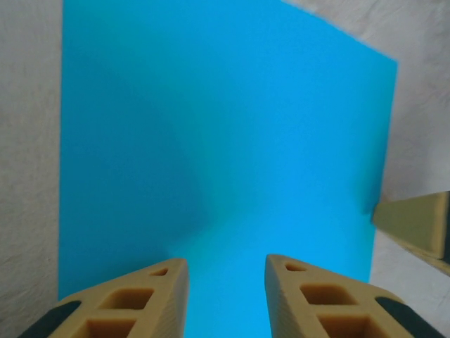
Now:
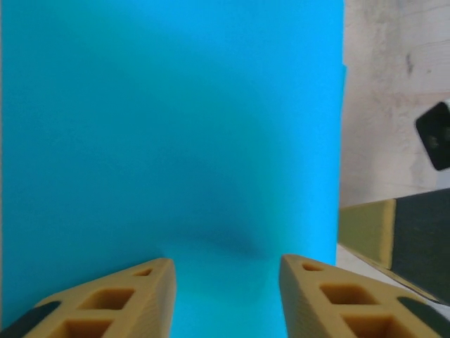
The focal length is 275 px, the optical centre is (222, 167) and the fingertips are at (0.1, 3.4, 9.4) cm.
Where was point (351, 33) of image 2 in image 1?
[400, 17]
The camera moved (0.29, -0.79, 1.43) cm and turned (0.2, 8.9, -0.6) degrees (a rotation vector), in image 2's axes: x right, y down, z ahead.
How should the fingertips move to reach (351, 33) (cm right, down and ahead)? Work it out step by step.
Match in image 1: (400, 17)
Lens distortion: small
With the camera's turn undone = (400, 17) rotated by (-0.2, -8.9, 0.6) degrees = (346, 32)
Disparity in x = 346 − 351 = -5 px, too small to triangulate
Estimated depth ≈ 18.1 cm
Right of the camera ≈ 8.7 cm
Down from the camera ≈ -8.9 cm
From the fingertips = (right, down, depth) − fingertips = (8.7, -8.9, 18.1) − (0.1, 3.4, 9.4) = (8.6, -12.3, 8.7) cm
Between the fingers? no
